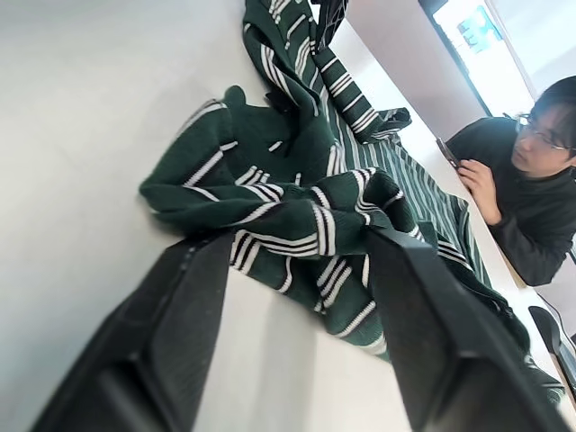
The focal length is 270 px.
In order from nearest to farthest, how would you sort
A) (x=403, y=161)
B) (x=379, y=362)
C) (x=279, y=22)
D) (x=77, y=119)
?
1. (x=77, y=119)
2. (x=379, y=362)
3. (x=279, y=22)
4. (x=403, y=161)

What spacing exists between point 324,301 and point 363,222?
0.044 m

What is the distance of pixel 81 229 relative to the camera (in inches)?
2.79

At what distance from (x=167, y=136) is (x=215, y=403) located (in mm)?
93

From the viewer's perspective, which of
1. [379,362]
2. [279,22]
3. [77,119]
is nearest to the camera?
[77,119]

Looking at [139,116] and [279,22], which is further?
[279,22]

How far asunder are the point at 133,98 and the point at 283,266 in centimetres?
8.7

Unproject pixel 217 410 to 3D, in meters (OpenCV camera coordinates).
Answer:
(-0.022, 0.054, 0.081)

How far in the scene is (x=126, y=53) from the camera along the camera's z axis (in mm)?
113

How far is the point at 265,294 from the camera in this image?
0.371 feet

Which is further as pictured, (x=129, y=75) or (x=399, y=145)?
(x=399, y=145)

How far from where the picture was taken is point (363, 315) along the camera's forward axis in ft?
0.421

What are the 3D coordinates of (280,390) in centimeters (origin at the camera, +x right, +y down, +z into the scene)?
(-0.4, 5.9, 9.9)

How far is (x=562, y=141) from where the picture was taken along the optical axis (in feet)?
2.525

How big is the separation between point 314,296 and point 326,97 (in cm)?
21.4

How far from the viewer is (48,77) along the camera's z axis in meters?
0.085

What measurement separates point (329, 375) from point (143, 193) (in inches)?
4.08

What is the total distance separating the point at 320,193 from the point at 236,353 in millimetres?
71

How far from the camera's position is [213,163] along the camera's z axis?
108 mm

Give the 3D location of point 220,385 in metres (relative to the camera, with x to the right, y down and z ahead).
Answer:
(-0.022, 0.049, 0.085)

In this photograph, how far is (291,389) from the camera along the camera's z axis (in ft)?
0.337

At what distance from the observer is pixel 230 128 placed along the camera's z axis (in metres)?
0.125

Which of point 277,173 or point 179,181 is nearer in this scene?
point 179,181
